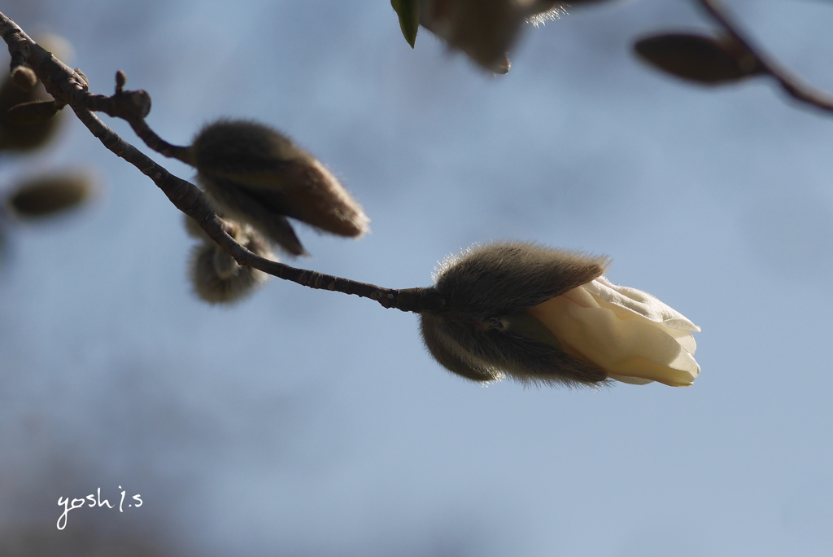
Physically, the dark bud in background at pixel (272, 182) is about 3.5 cm in length.
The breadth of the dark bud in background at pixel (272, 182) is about 1.6 cm.
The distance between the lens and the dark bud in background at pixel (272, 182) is 14.9 cm.
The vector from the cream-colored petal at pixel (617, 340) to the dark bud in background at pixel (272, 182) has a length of 6.6 cm.
